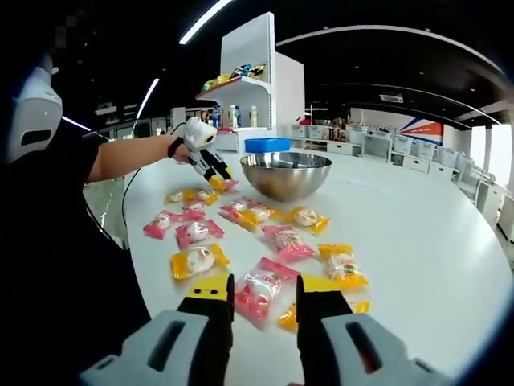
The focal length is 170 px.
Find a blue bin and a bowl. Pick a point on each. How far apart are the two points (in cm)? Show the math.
Blue bin: pixel (258, 145), depth ≈ 102.9 cm
Bowl: pixel (286, 176), depth ≈ 28.6 cm
Offset in the image plane ≈ 28.4 cm
Depth offset = 102.9 - 28.6 = 74.3 cm
Distance = sqrt(offset in the image plane^2 + depth offset^2) = sqrt(28.4^2 + 74.3^2) = 79.5 cm
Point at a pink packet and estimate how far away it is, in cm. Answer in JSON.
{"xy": [291, 251], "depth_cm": 20.2}
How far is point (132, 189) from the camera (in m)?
0.48
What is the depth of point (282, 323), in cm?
12.1
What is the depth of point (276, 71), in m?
2.51
